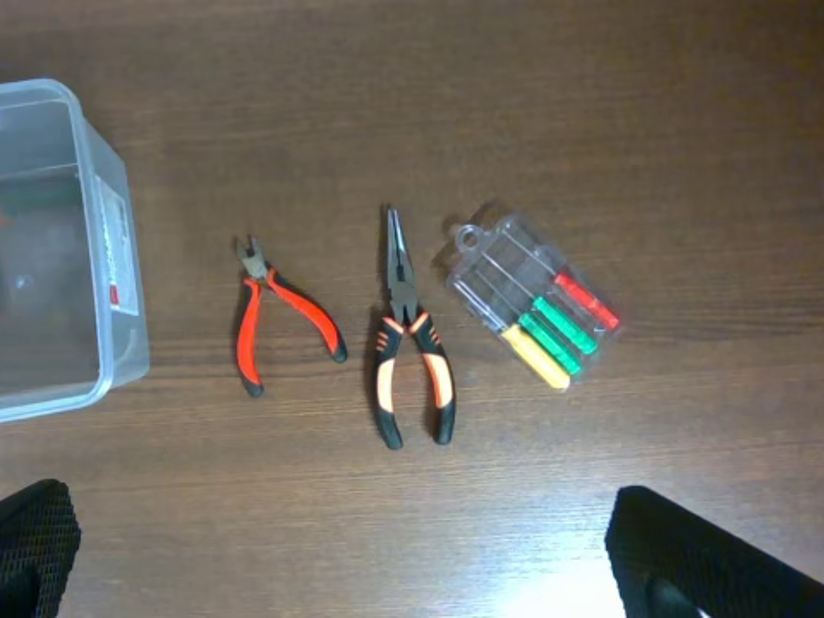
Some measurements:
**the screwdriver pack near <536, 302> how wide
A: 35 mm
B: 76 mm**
B

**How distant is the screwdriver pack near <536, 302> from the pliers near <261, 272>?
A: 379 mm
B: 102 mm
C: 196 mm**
C

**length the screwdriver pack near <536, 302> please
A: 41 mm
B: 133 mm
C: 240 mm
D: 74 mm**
B

